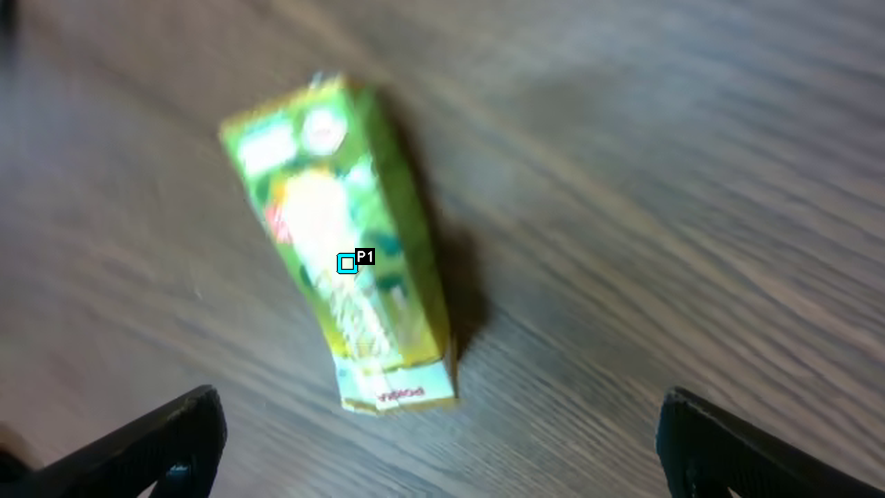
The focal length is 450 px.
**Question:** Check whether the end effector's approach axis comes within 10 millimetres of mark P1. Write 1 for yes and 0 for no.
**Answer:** 0

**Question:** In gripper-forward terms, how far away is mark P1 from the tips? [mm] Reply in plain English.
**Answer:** Roughly 75 millimetres.

